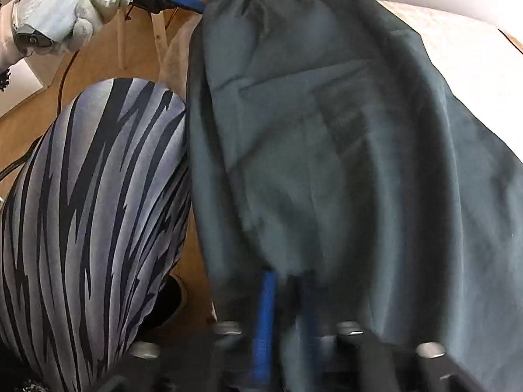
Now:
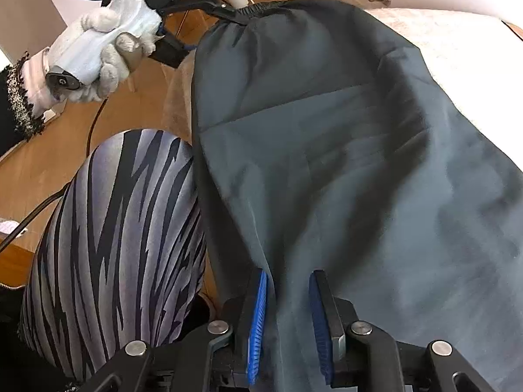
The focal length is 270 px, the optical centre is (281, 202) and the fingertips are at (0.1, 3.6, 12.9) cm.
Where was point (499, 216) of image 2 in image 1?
[494, 194]
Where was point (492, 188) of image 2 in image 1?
[487, 166]
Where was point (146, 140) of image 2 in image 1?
[138, 86]
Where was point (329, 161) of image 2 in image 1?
[336, 128]
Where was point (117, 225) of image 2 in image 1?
[95, 173]
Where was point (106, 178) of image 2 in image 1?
[89, 120]
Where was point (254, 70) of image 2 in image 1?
[261, 36]
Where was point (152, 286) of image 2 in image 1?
[127, 249]
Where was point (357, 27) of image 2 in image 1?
[362, 7]
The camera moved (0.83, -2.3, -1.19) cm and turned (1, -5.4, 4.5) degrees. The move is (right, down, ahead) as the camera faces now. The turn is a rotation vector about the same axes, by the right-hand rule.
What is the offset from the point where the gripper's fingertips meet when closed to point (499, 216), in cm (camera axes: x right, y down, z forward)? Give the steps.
Same point in image 1: (494, 194)
Lens distortion: large, but it mostly cancels out here
With the camera's turn undone = (494, 194) rotated by (-1, 5.4, -4.5) degrees = (537, 179)
Shift in x = 537 - 499 = 38 px
Pixels from centre = 537 - 281 = 256 px
Depth = (focal length * move right - pixels from centre * move ahead) / shift = (270 * 0.83 - 256 * (-1.19)) / 38 = (224.1 - (-304.64)) / 38 = 528.74 / 38 = 13.9 cm
Right of the camera ≈ 14.8 cm
Down from the camera ≈ 1.0 cm
From the fingertips = (right, down, depth) - fingertips = (14.8, 1.0, 13.9) - (0.1, 3.6, 12.9) = (14.7, -2.6, 1.0) cm
Between the fingers? no
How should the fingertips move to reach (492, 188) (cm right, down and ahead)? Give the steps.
Same point in image 1: (487, 166)
Lens distortion: too large to triangulate
Estimated depth ≈ 14.4 cm
Right of the camera ≈ 14.6 cm
Down from the camera ≈ -1.0 cm
From the fingertips = (right, down, depth) - fingertips = (14.6, -1.0, 14.4) - (0.1, 3.6, 12.9) = (14.5, -4.6, 1.5) cm
Between the fingers? no
